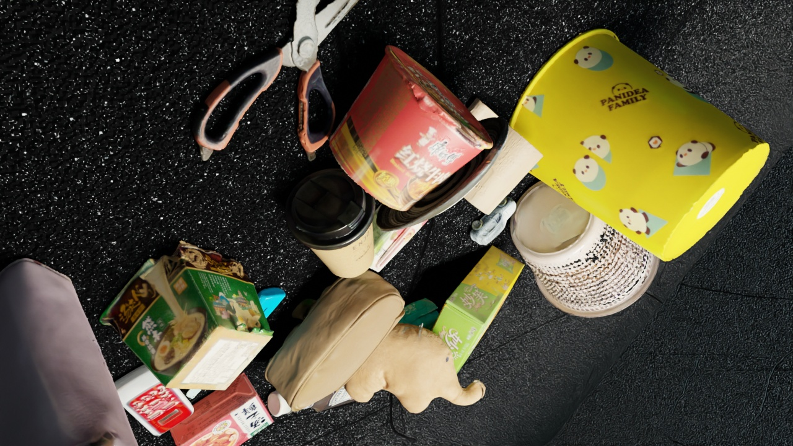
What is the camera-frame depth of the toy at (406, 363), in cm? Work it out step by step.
Edge pixels: (344, 386), (485, 386)
Physical span parallel to the image plane ≈ 21.4 cm
Span in pixels = 485 − 344 = 141 px
Focal length ≈ 570 px
Distance = focal length × physical span / span in pixels = 570 × 21.4 / 141 = 86.5 cm
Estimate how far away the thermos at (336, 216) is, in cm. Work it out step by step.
Edge pixels: (339, 169), (339, 277)
Physical span parallel to the image plane ≈ 11.9 cm
Span in pixels = 277 − 169 = 108 px
Distance = focal length × physical span / span in pixels = 570 × 11.9 / 108 = 62.8 cm
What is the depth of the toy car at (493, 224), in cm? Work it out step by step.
Edge pixels: (470, 237), (516, 204)
Physical span parallel to the image plane ≈ 9.1 cm
Span in pixels = √((516 − 470)² + (237 − 204)²) = 57 px
Distance = focal length × physical span / span in pixels = 570 × 9.1 / 57 = 91.0 cm
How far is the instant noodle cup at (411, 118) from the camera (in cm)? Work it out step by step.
Edge pixels: (387, 46), (489, 149)
Physical span parallel to the image plane ≈ 14.2 cm
Span in pixels = √((489 − 387)² + (149 − 46)²) = 145 px
Distance = focal length × physical span / span in pixels = 570 × 14.2 / 145 = 55.8 cm
